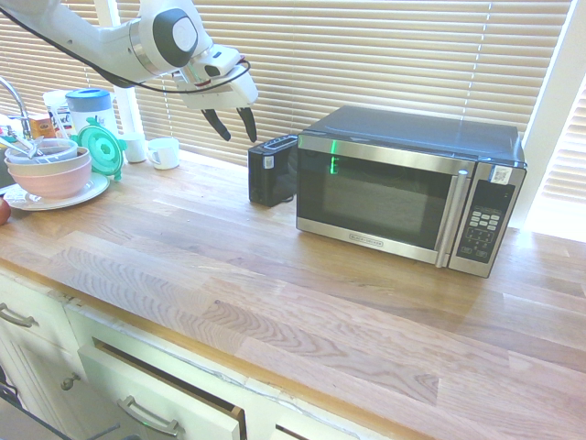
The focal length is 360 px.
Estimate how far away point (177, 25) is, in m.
0.587
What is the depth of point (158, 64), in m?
0.600
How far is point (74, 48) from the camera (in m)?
0.558
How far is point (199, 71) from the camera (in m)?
0.695
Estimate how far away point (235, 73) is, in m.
0.692
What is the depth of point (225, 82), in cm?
72.0
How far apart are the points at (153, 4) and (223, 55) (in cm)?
14.4
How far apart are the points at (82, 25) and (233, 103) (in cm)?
28.4
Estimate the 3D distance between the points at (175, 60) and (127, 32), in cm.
8.4
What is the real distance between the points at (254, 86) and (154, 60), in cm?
20.0
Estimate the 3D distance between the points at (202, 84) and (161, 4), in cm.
16.5
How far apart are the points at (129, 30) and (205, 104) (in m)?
0.229
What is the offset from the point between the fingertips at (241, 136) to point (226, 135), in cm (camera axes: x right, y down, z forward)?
-3.7, -0.5, 1.3
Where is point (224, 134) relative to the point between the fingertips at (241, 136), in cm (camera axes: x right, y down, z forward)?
-4.1, -0.6, 0.8
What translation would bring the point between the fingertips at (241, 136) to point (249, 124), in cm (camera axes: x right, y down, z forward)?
2.7, -1.1, -6.4
